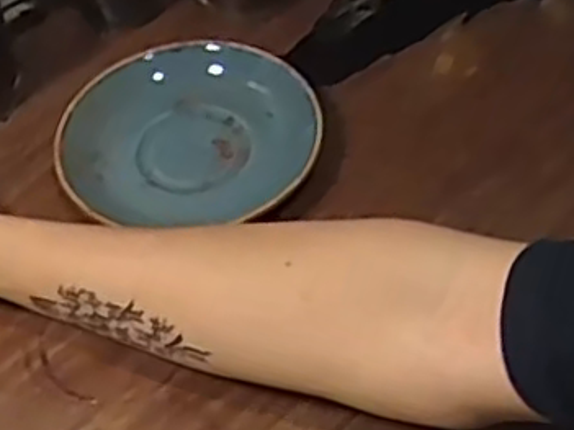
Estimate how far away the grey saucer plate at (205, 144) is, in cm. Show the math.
Opposite edges: (55, 134), (323, 132)
Physical span: about 15.1 cm
Span in the image = sqrt((323 - 55)^2 + (134 - 132)^2) = 268 px
Focal length: about 970 px
Depth = focal length * physical span / span in the image = 970 * 15.1 / 268 = 54.7 cm
